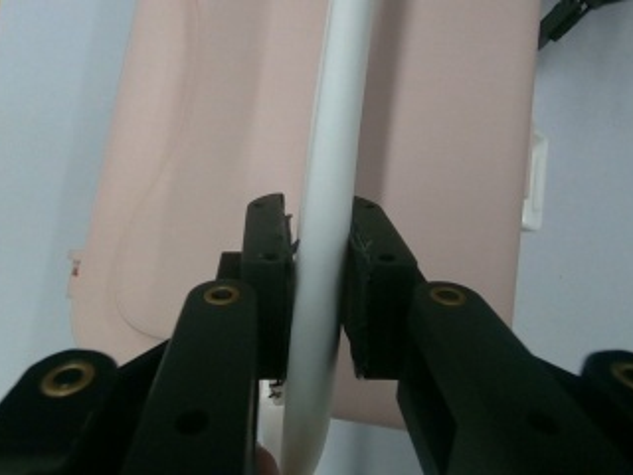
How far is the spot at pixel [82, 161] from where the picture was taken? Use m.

0.301

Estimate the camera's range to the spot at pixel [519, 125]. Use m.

0.154

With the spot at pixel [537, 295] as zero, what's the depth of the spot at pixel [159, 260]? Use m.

-0.142

